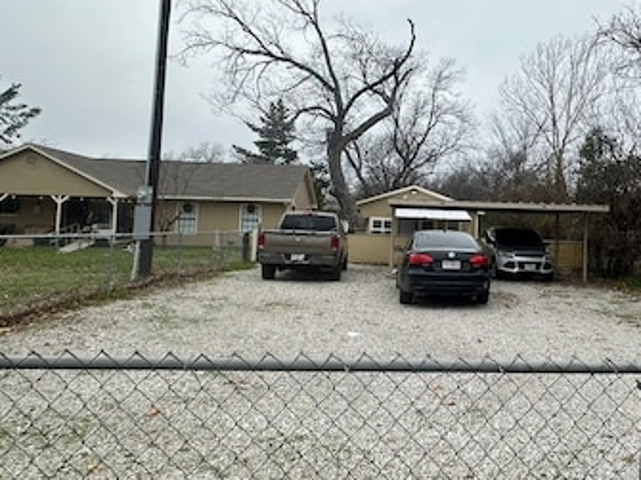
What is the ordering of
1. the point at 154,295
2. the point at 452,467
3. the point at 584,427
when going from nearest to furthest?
the point at 452,467 < the point at 584,427 < the point at 154,295

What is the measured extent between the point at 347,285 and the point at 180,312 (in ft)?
17.8

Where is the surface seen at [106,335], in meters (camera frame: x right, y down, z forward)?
(-2.70, 1.20, 7.72)

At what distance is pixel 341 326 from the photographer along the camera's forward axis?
8.68 meters

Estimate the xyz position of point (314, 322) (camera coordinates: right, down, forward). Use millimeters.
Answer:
(-56, 1255, 8989)

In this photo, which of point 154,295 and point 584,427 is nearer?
point 584,427

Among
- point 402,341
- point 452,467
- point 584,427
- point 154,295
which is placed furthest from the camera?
point 154,295

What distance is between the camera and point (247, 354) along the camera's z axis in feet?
22.5

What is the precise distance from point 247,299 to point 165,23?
6.42 meters

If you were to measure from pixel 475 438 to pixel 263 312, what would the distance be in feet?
19.6

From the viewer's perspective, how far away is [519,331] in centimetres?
844

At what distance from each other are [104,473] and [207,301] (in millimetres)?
7172

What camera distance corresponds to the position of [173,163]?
3000 centimetres

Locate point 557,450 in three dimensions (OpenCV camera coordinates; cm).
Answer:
(168, 148, 398)

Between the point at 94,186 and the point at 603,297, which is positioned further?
the point at 94,186

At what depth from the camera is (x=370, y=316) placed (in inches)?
380

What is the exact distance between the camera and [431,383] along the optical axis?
216 inches

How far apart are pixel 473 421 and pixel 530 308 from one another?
272 inches

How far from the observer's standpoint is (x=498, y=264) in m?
16.2

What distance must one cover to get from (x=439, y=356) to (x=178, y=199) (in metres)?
23.4

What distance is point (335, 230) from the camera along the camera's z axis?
1503 centimetres

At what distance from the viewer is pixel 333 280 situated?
15.3 m

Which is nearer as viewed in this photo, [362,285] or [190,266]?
[362,285]
